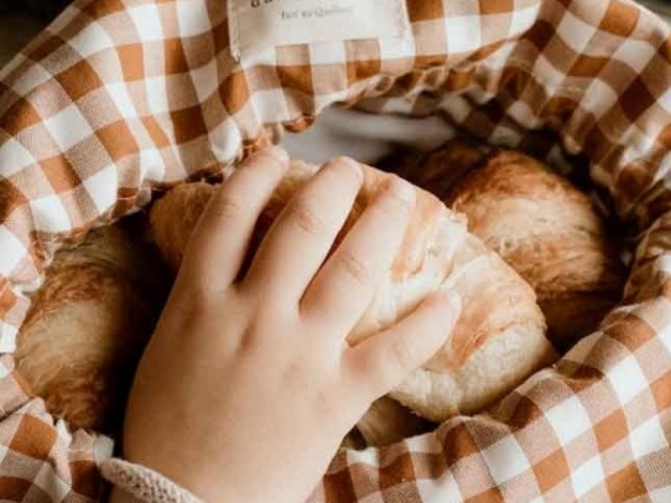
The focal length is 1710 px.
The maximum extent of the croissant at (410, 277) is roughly 5 in.
